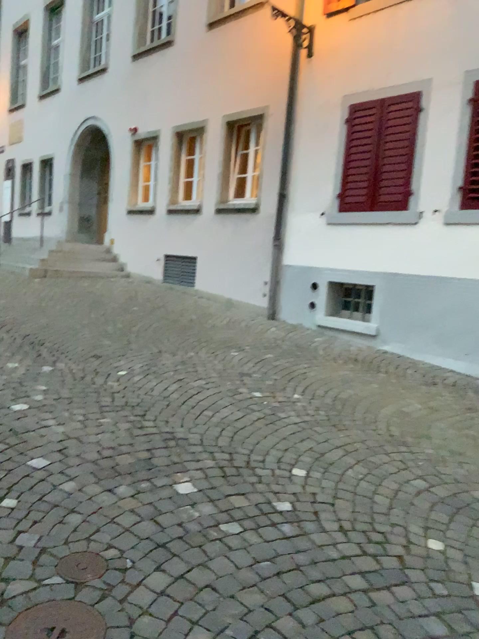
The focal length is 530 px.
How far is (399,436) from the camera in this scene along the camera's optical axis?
3723 millimetres

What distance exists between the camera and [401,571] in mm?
2207

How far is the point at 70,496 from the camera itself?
2428 millimetres

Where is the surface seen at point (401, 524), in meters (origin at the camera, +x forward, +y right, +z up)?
(2.59, 0.80, -1.03)

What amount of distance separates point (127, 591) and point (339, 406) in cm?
264

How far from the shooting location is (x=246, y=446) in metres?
3.29

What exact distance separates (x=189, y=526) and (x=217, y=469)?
2.02 ft

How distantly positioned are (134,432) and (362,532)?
4.86ft

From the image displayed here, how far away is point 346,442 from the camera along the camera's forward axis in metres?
3.54

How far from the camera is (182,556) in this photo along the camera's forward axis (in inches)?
83.1

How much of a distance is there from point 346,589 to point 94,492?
47.5 inches

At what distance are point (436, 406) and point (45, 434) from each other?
10.2 ft

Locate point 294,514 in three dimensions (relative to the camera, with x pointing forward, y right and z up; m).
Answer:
(2.54, 0.27, -0.97)

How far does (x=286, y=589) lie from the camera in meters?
2.01

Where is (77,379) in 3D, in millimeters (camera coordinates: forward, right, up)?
(4105, -1250, -519)

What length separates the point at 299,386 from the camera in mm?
4645

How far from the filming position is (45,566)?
1953 millimetres
